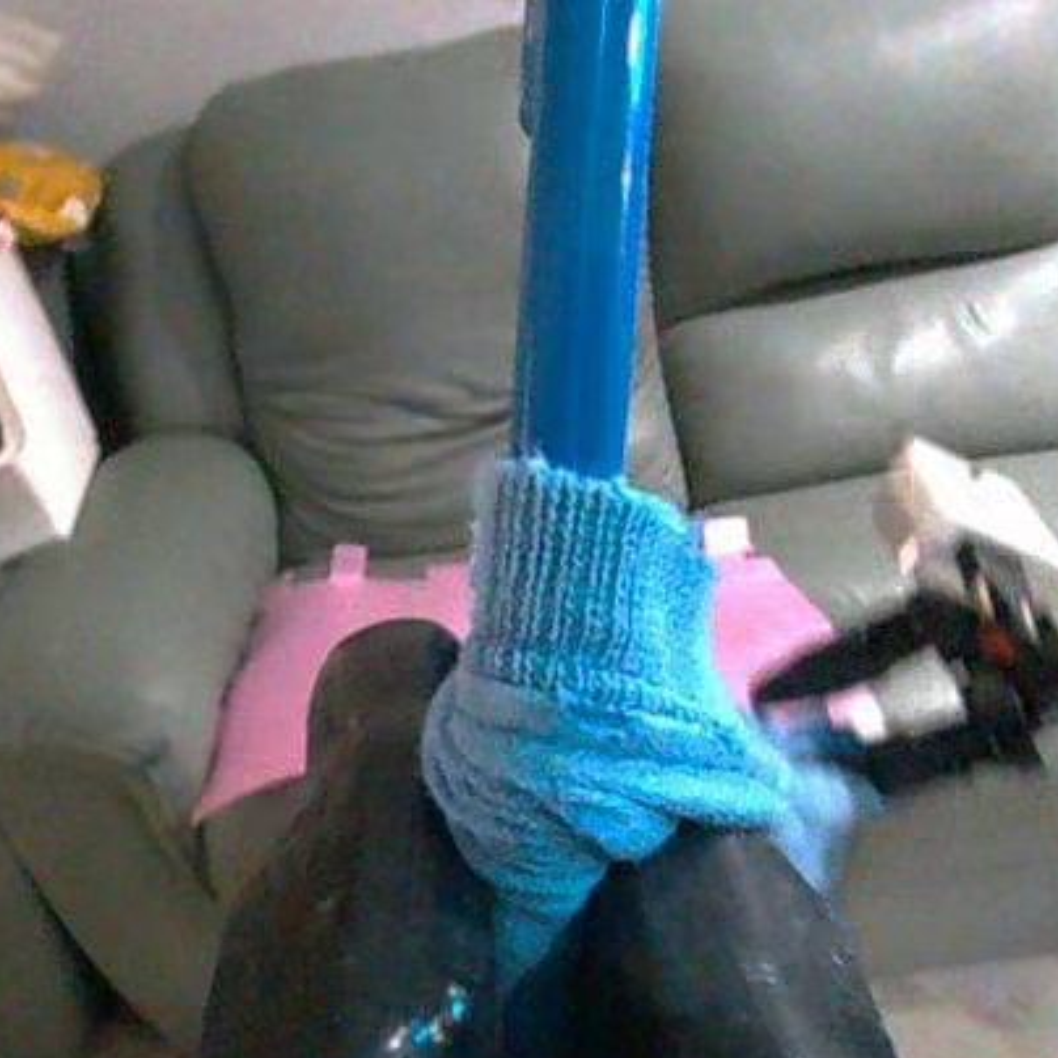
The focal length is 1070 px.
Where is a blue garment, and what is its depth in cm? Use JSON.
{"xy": [587, 731], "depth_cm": 6.3}
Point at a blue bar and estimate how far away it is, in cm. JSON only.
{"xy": [587, 106], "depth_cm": 6.3}
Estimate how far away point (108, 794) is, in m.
0.892
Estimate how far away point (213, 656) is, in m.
0.990
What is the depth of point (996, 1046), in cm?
104.3
